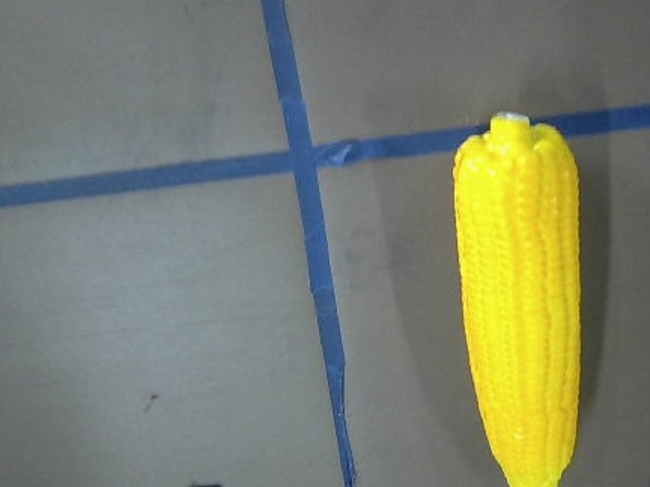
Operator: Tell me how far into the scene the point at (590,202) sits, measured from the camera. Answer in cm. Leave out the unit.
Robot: 29.4
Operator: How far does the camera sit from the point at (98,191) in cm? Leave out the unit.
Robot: 32.3
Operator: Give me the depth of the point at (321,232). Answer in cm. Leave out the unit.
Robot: 31.5
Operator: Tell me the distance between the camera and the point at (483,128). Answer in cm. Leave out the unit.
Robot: 29.1
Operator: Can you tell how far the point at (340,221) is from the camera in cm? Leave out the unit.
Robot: 31.2
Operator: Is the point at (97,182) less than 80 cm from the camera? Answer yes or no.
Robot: yes
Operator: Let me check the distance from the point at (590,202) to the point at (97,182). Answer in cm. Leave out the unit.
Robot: 21.8
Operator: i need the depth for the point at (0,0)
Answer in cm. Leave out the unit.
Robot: 30.2
